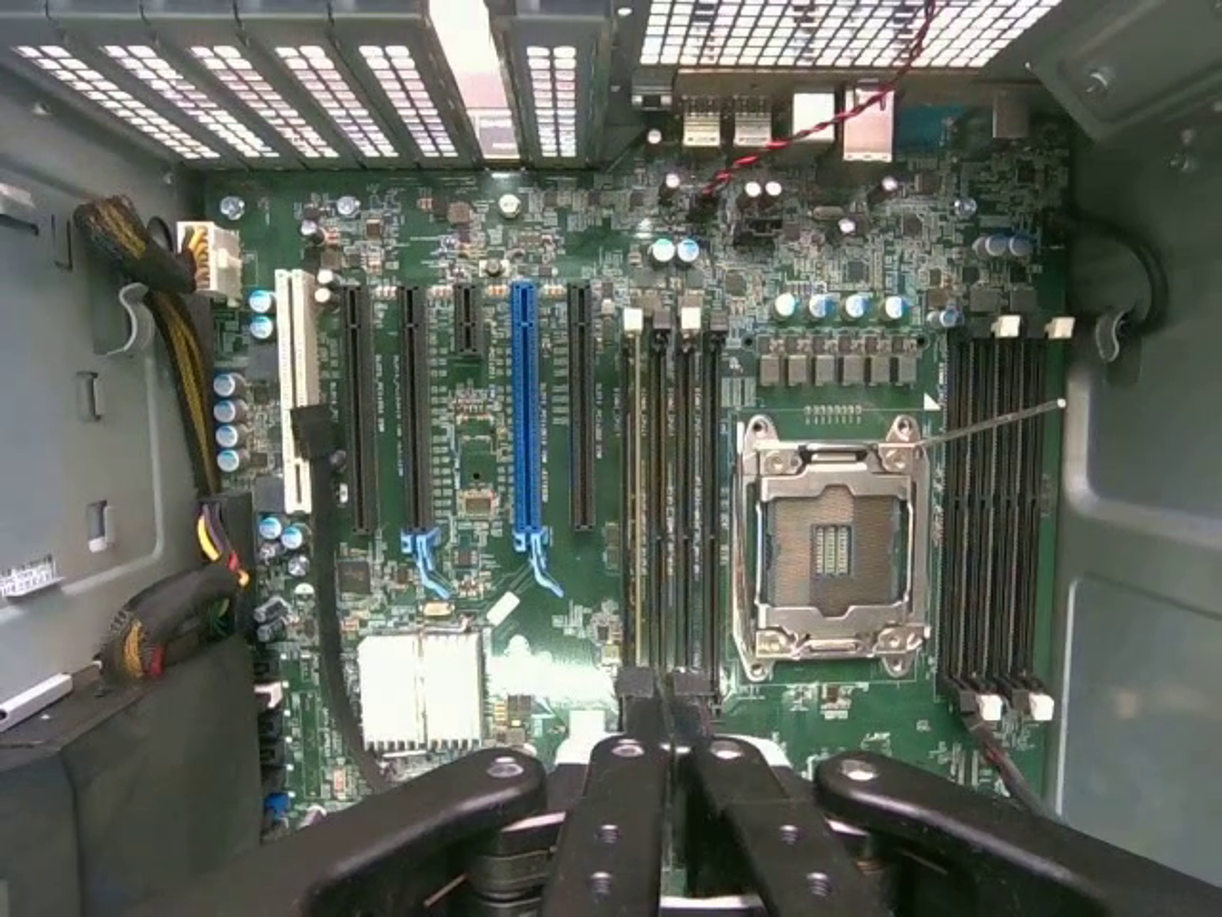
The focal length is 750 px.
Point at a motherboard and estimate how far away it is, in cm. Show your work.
Position in the image: (812, 553)
Endpoints: (229, 483), (1059, 447)
Size in pixels = sqrt((1059 - 229)^2 + (483 - 447)^2) = 831 px
Physical size ≈ 32.0 cm
Distance = focal length * physical size / size in pixels = 750 * 32.0 / 831 = 28.9 cm
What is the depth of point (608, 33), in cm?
17.7
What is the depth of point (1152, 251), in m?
0.249
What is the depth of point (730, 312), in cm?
28.3
